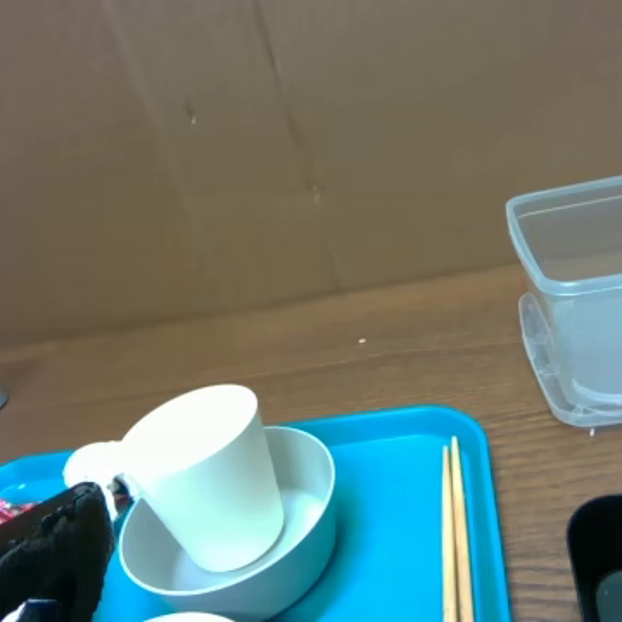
Q1. What lateral and vertical jog brings the TCP onto the line toward the small white bowl seen at 251,593? (in millimeters)
A1. left by 60 and down by 164

Q2. Is the round white cup seen at 197,463 leftward or rightward of the gripper?
A2. left

Q3. Would the gripper still be short of the small white bowl seen at 251,593 after advancing 220 millimeters in the direction it points?
A3. No.

Q4. Determine the axial distance between the fingertips and the round white cup seen at 197,463. (in millimeters) Digits only.
A4. 144

